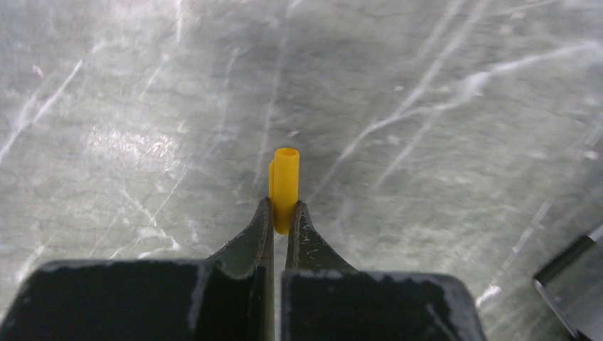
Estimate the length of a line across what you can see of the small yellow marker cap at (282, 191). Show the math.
Physical size ≈ 1.3 cm
Opposite edges: (269, 191), (298, 192)
Size in the image = √((298 − 269)² + (192 − 191)²) = 29 px
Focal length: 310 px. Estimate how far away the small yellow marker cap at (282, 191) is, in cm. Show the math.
Depth = focal length × physical size ÷ size in the image = 310 × 1.3 ÷ 29 = 13.9 cm
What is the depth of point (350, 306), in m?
0.032
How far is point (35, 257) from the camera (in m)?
0.161
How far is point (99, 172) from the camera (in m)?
0.151
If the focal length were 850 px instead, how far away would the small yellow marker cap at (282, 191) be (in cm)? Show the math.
Depth = focal length × physical size ÷ size in the image = 850 × 1.3 ÷ 29 = 38.1 cm
